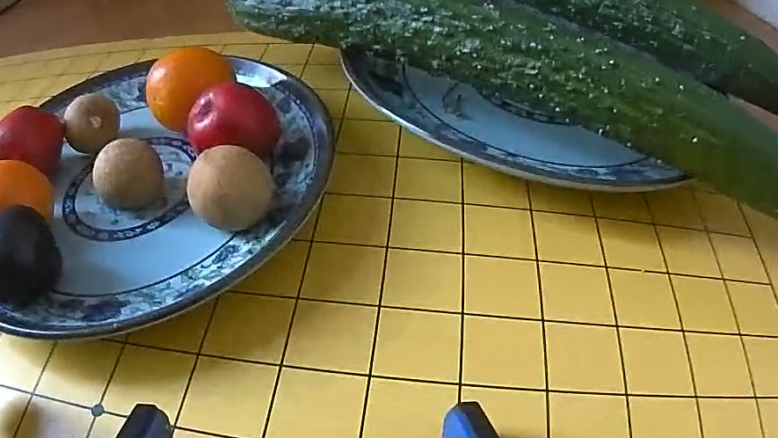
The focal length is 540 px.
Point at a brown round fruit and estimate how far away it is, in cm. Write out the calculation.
Pixel: (228, 180)
Edges: (191, 168), (269, 208)
Size in pixels = √((269 − 191)² + (208 − 168)²) = 88 px
Actual size ≈ 2.6 cm
Distance = focal length × actual size ÷ size in pixels = 540 × 2.6 ÷ 88 = 16.0 cm
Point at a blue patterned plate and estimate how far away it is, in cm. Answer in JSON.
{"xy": [506, 136], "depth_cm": 18.8}
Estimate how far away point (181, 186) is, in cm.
18.7
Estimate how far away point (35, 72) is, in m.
0.277
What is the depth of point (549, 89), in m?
0.154
